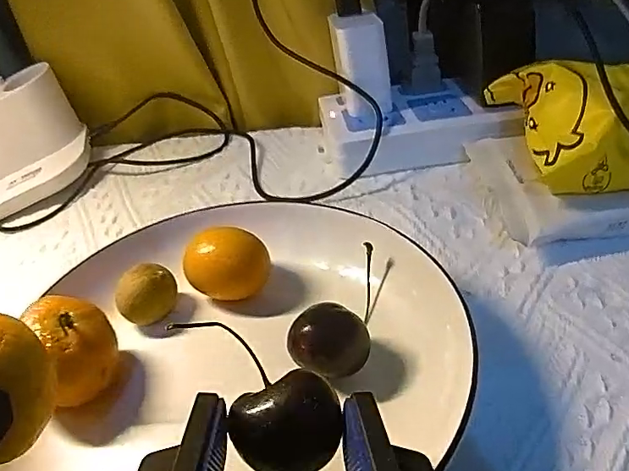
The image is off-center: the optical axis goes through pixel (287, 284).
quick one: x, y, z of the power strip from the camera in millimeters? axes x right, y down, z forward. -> (73, -84, 285)
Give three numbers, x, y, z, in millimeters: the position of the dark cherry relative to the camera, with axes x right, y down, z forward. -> (0, 35, 116)
